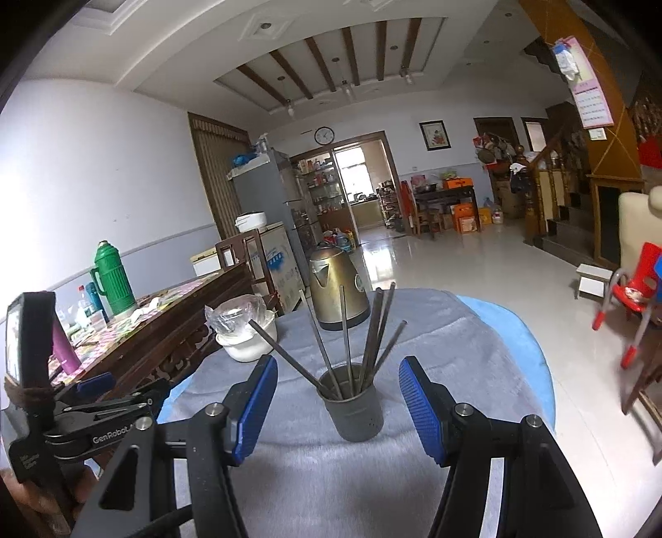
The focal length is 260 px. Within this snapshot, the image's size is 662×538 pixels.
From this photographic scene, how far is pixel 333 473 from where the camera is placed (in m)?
0.289

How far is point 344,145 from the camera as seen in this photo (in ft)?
13.674

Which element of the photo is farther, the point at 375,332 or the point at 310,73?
the point at 310,73

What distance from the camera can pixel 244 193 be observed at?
2.909 metres

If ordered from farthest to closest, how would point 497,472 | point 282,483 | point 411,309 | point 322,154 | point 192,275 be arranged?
1. point 322,154
2. point 192,275
3. point 411,309
4. point 282,483
5. point 497,472

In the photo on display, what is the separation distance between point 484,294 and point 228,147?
355.5 centimetres

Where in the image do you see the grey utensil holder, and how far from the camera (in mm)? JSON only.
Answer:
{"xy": [357, 410], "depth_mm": 306}

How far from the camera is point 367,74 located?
9.117 feet

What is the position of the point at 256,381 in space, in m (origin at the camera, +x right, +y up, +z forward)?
(-0.033, -0.037, 0.098)

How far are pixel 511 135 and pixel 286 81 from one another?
430.8cm

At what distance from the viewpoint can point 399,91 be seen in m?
3.463

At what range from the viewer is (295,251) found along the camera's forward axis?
3030mm

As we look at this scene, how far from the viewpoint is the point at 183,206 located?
201.3cm

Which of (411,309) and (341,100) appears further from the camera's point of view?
(341,100)

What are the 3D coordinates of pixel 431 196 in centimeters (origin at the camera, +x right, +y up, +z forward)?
(160.7, 159.2, 381.3)

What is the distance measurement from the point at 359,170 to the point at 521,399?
196.72 inches

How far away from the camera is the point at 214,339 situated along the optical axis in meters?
0.836

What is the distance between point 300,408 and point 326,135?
4.827 metres
